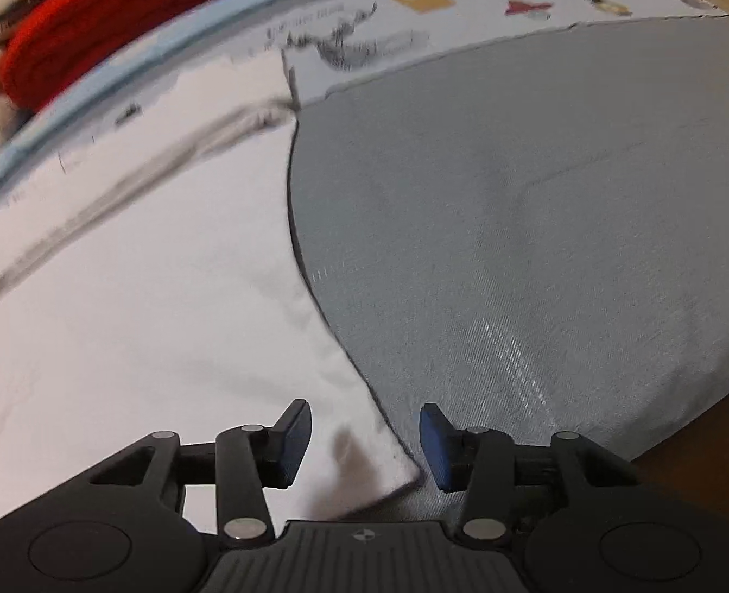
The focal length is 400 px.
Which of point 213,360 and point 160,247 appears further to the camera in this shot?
point 160,247

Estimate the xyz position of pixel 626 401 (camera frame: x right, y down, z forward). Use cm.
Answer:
(15.5, 6.0, 19.8)

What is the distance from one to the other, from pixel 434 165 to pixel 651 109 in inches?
10.05

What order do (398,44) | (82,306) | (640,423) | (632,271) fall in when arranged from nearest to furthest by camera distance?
(640,423), (632,271), (82,306), (398,44)

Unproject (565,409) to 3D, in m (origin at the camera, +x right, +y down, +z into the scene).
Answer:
(0.115, 0.063, 0.204)

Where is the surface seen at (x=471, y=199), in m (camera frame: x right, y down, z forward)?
(0.082, -0.075, 0.299)

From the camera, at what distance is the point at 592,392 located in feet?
0.673

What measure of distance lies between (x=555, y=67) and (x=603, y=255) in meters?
0.255

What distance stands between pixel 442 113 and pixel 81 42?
2.805 feet

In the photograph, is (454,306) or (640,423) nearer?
(640,423)

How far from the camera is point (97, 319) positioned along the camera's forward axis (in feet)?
1.059

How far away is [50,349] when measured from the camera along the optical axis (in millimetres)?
324

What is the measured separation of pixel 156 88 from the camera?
21.27 inches

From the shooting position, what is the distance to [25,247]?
435 millimetres

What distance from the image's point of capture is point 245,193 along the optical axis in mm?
344

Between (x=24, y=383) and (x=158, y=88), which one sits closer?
(x=24, y=383)

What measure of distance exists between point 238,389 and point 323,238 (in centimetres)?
13.0

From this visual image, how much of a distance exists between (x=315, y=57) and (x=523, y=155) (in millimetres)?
304

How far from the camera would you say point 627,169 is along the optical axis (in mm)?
280

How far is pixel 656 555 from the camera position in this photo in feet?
0.132

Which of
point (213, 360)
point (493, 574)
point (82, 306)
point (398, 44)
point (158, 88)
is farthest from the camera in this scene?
point (158, 88)

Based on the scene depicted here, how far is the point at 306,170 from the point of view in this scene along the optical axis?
352mm

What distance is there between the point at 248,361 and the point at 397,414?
0.359 feet
